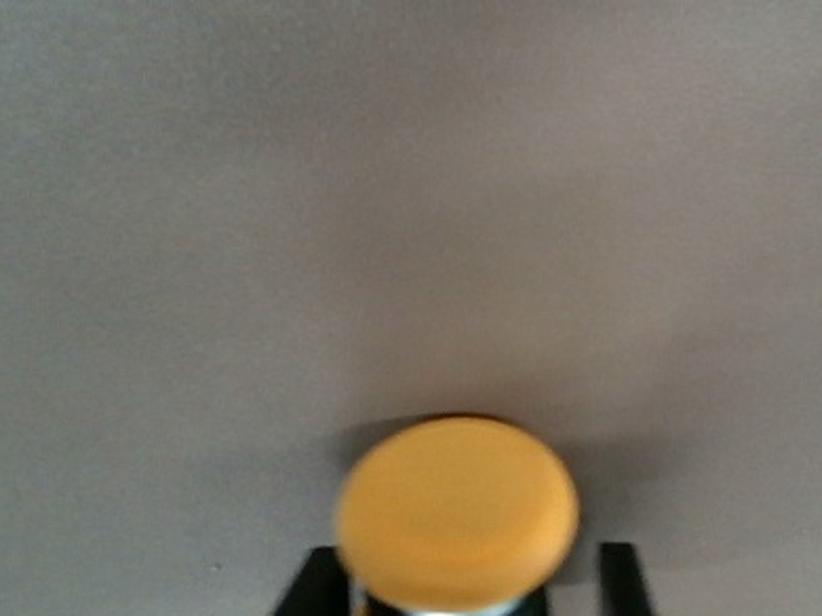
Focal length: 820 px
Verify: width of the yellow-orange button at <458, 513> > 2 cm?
yes
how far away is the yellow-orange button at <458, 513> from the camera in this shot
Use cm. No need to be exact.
Roughly 13 cm from the viewpoint.
